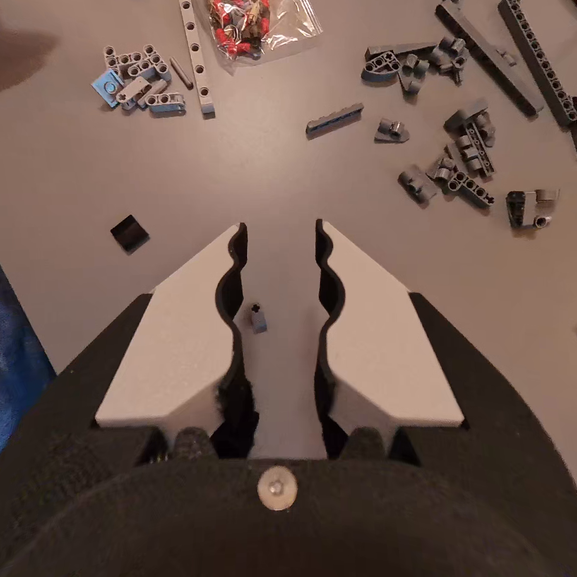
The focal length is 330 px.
The small grey connector at (258,321) lies at roughly 195 mm from the camera.
The range from the camera to the long light grey beam at (196,54) is 201 mm.
The distance between the lens and the black tile at (129,232) is 196 mm.
The distance from the camera to the surface at (538,247) is 219 mm.
